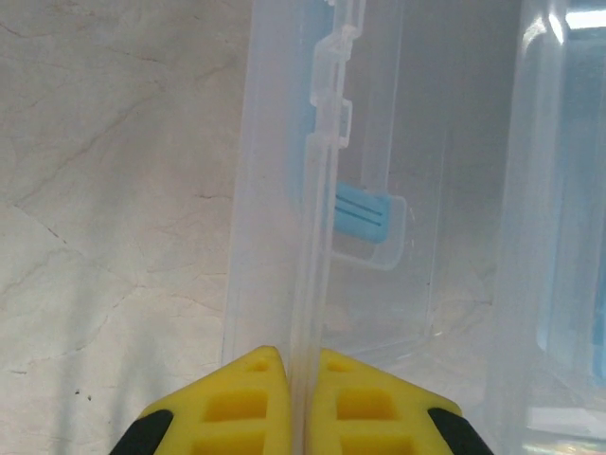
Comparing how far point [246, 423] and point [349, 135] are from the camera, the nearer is point [246, 423].
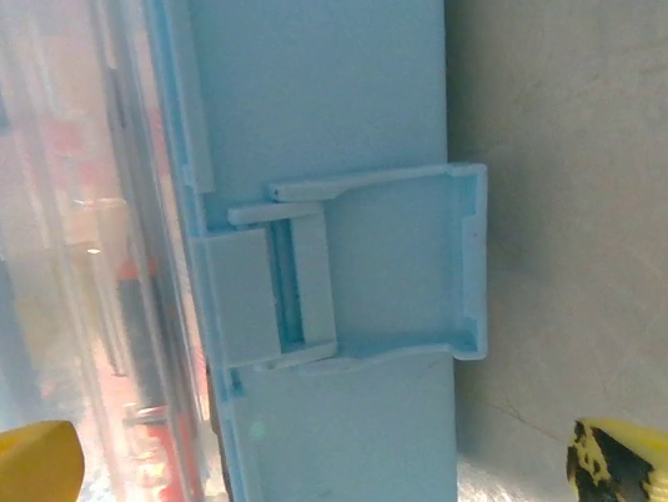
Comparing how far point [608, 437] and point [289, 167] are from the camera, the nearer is point [608, 437].
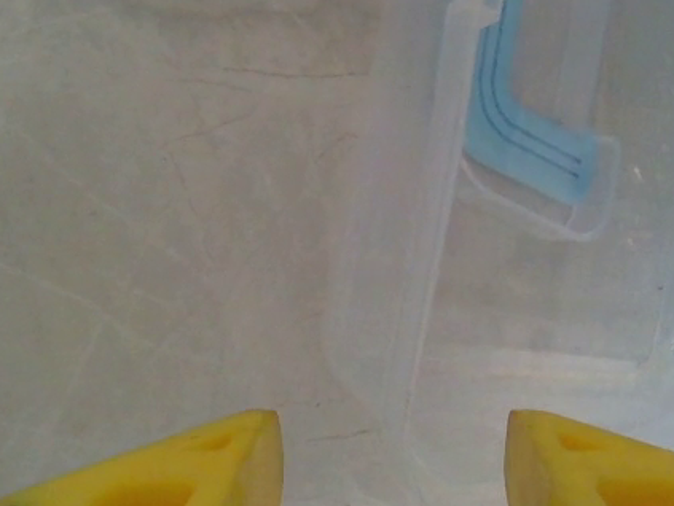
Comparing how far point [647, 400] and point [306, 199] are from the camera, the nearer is point [306, 199].
